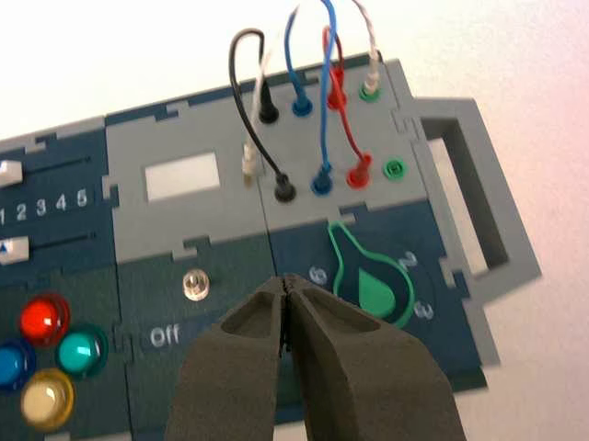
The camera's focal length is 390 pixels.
> Guess how far the green knob at (x=375, y=288) is from the lens. In mm, please.
Approx. 210mm.
> What distance separates the spot at (x=410, y=72) from the camera, in mm?
Approx. 364mm.
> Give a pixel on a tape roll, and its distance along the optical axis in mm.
Not found.
> Point to the top slider.
(x=5, y=172)
